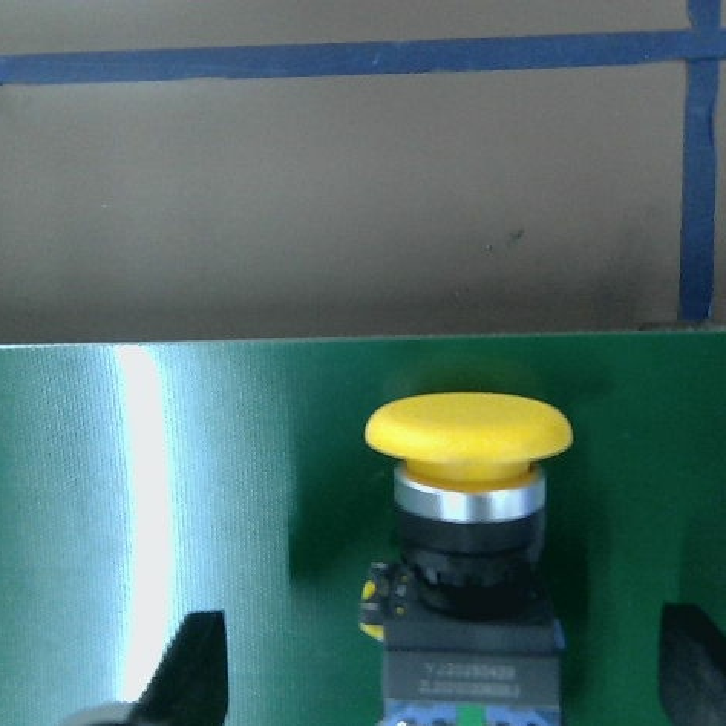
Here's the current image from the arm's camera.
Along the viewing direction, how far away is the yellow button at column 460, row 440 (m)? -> 0.140 m.
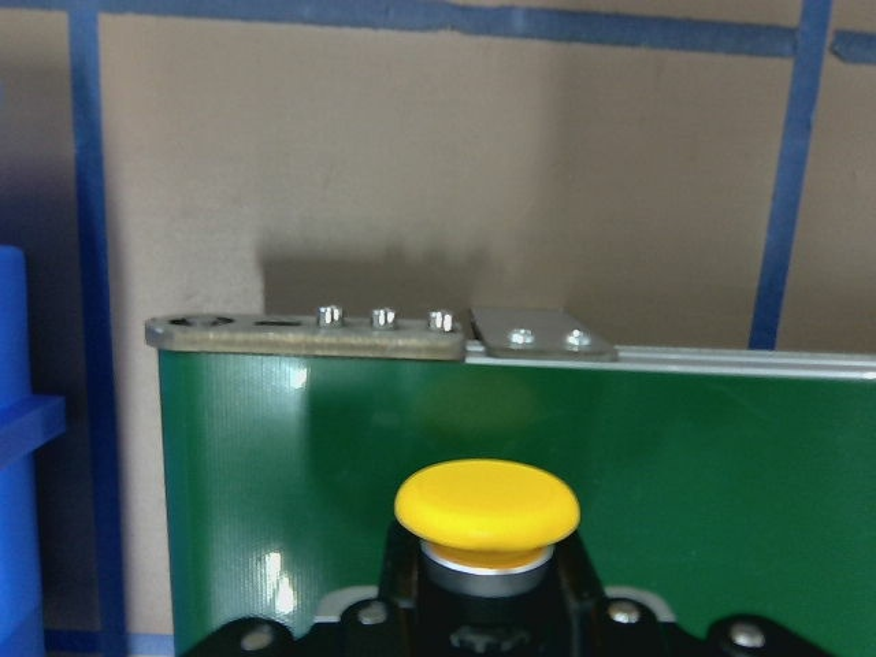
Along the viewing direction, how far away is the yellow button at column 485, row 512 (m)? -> 0.131 m.
